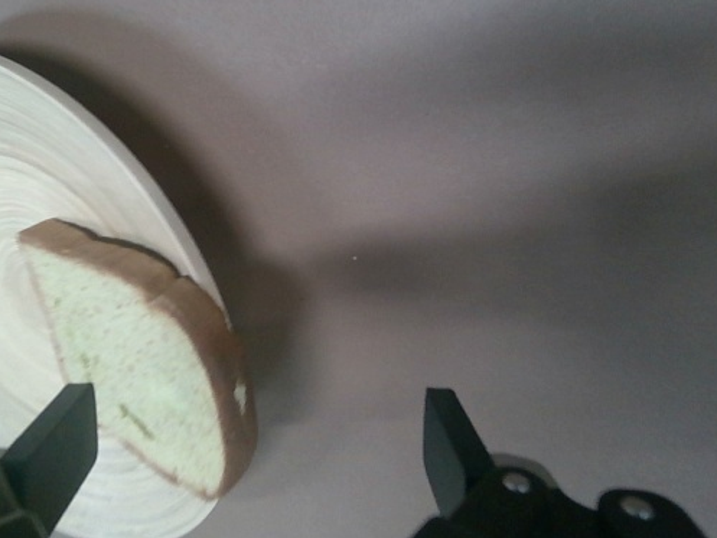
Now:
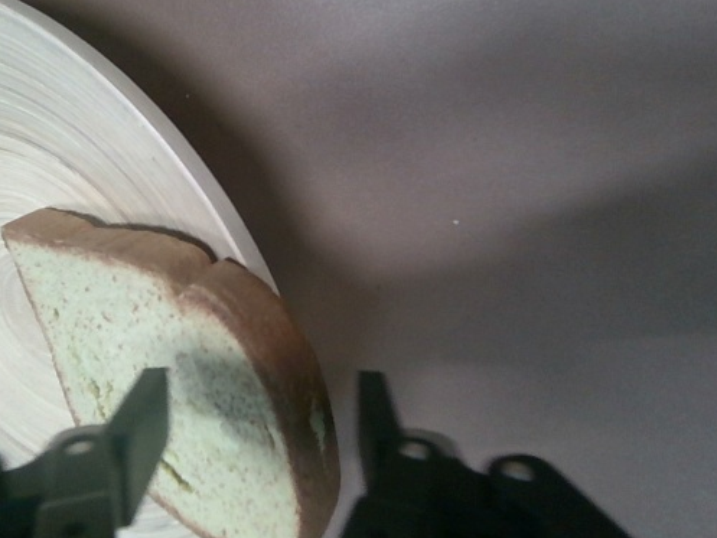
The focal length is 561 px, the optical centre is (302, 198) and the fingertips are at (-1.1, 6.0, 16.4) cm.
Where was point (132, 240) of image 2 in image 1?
[119, 256]
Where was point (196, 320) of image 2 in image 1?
[161, 320]
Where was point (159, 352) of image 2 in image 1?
[134, 339]
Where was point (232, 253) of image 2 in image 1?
[190, 273]
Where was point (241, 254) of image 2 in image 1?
[196, 274]
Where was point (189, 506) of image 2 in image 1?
[151, 450]
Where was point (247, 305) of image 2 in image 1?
[196, 313]
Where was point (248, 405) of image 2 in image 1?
[193, 380]
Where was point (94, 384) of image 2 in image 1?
[83, 357]
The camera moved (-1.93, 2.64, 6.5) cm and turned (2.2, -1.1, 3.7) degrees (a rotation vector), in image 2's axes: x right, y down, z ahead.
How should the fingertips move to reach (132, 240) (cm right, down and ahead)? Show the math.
Same point in image 1: (119, 256)
Lens distortion: small
Corrected for the turn = (119, 256) rotated by (-2.2, 1.1, -3.7) degrees = (135, 289)
Parallax in y = 289 − 240 = 49 px
Pixels from centre = 289 − 198 = 91 px
Depth = (focal length × move down − pixels from centre × move ahead) ÷ parallax = (561 × 2.64 − 91 × 6.5) ÷ 49 = (1481.04 − 591.5) ÷ 49 = 889.54 ÷ 49 = 18.2 cm
Right of the camera = (x − centre x) × depth ÷ focal length = (132 − 302) × 18.2 ÷ 561 = -5.5 cm
Down from the camera = (y − centre y) × depth ÷ focal length = (240 − 198) × 18.2 ÷ 561 = 1.4 cm
From the fingertips = (right, down, depth) − fingertips = (-5.5, 1.4, 18.2) − (-1.1, 6.0, 16.4) = (-4.4, -4.6, 1.8) cm
If I closed now, would that point be between the fingertips? no
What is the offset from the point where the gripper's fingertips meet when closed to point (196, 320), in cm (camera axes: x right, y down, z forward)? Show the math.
Same point in image 1: (161, 320)
Lens distortion: small
Corrected for the turn = (161, 320) rotated by (-2.2, 1.1, -3.7) degrees = (180, 351)
Parallax in y = 351 − 320 = 31 px
Pixels from centre = 351 − 198 = 153 px
Depth = (focal length × move down − pixels from centre × move ahead) ÷ parallax = (561 × 2.64 − 153 × 6.5) ÷ 31 = (1481.04 − 994.5) ÷ 31 = 486.54 ÷ 31 = 15.7 cm
Right of the camera = (x − centre x) × depth ÷ focal length = (196 − 302) × 15.7 ÷ 561 = -3.0 cm
Down from the camera = (y − centre y) × depth ÷ focal length = (320 − 198) × 15.7 ÷ 561 = 3.4 cm
From the fingertips = (right, down, depth) − fingertips = (-3.0, 3.4, 15.7) − (-1.1, 6.0, 16.4) = (-1.9, -2.6, -0.7) cm
If I closed now, would that point be between the fingertips? no
